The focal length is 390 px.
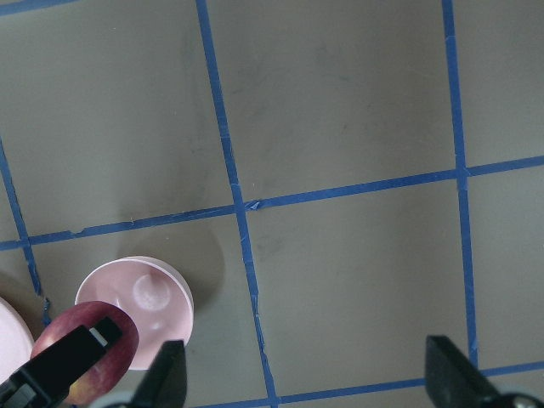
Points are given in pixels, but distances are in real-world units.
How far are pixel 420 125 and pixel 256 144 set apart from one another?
167 millimetres

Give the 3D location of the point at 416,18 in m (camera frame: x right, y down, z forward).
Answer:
(0.138, -0.180, 0.379)

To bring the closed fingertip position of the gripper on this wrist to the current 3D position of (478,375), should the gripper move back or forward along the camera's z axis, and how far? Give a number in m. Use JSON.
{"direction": "back", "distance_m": 0.044}

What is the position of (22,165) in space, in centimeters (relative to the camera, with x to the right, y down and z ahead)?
(-26.6, -4.3, 41.8)

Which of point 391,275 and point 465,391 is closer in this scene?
point 465,391

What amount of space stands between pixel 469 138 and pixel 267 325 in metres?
0.294

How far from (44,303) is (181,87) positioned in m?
0.290

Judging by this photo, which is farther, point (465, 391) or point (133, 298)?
point (133, 298)

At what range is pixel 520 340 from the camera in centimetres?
44.3

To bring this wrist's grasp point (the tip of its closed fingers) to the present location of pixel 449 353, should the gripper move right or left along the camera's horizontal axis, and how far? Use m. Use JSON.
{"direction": "right", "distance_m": 0.046}

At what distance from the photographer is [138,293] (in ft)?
1.455

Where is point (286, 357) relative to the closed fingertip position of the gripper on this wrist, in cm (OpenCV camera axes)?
(0.3, 11.8, 29.4)

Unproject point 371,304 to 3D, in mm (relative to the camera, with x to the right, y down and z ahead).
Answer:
(109, 110, 438)

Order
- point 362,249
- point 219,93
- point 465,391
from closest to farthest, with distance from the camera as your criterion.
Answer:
point 465,391
point 219,93
point 362,249

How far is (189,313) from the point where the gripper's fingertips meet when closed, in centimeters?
25.5

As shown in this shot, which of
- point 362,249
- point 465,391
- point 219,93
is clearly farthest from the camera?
point 362,249

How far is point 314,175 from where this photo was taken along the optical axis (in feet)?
1.351

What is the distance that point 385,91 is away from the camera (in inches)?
15.50

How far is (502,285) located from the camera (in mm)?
431

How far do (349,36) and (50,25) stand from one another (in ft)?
0.971

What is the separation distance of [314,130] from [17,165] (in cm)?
31.7

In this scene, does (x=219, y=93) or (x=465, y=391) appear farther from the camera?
(x=219, y=93)

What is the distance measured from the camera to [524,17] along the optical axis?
37.6 cm

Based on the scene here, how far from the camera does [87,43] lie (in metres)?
0.392

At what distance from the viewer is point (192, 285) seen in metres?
0.440

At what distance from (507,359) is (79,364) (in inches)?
17.56

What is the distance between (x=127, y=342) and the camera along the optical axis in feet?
1.044
